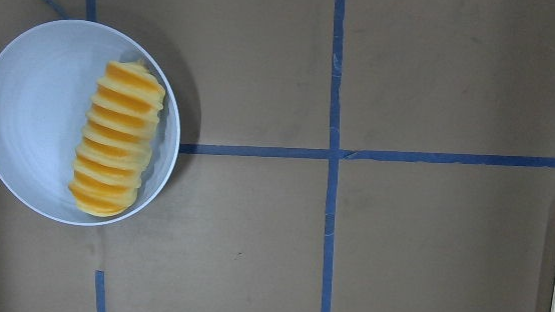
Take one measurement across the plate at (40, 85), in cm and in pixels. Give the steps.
Physical size ≈ 19.6 cm
Opposite edges: (80, 20), (80, 224)
Size in pixels = 224 - 20 = 204 px
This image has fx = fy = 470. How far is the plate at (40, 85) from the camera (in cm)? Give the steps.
Distance = focal length × physical size / size in pixels = 470 × 19.6 / 204 = 45.2 cm
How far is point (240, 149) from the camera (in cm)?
46.8
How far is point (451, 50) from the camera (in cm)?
44.1
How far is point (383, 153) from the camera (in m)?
0.462
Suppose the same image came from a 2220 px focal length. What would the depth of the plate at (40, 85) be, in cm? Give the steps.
Distance = focal length × physical size / size in pixels = 2220 × 19.6 / 204 = 213.3 cm
